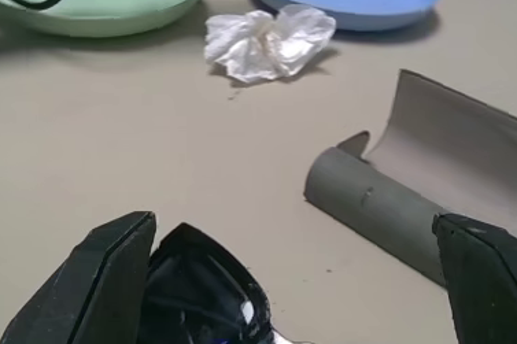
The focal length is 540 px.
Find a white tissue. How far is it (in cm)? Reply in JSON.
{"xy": [255, 47], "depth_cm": 39.2}
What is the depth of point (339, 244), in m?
0.268
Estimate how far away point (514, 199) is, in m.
0.303
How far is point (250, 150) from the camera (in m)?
0.320
